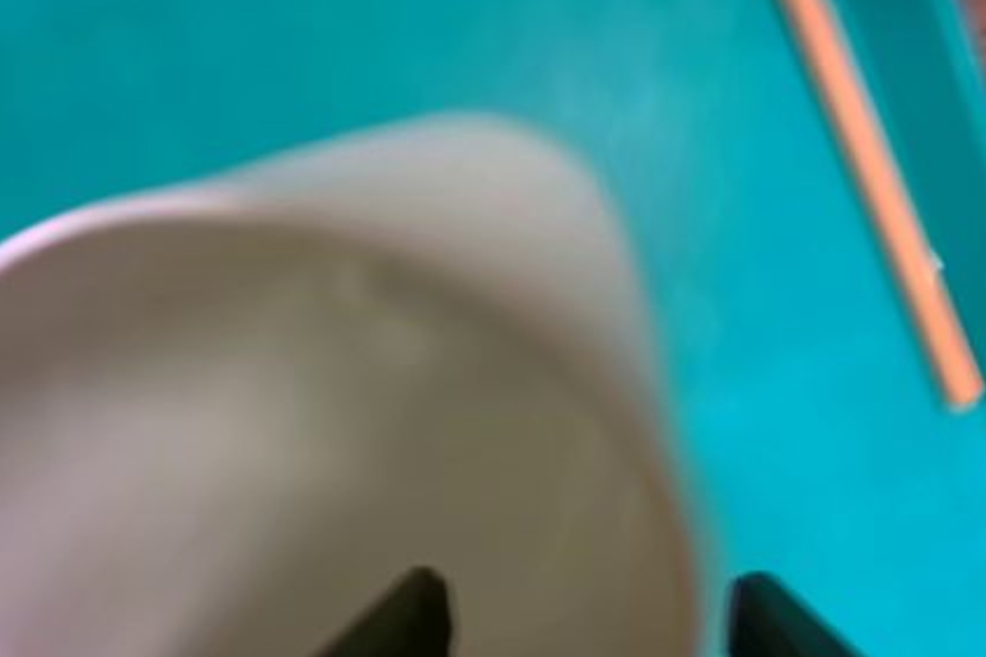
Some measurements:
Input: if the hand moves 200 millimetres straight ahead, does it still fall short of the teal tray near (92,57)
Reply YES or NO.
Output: NO
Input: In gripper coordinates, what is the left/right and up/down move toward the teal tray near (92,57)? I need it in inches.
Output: Move the gripper 3.8 inches to the left and 2.3 inches up.
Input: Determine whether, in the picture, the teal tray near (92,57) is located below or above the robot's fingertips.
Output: The teal tray near (92,57) appears above the robot's fingertips in the picture.
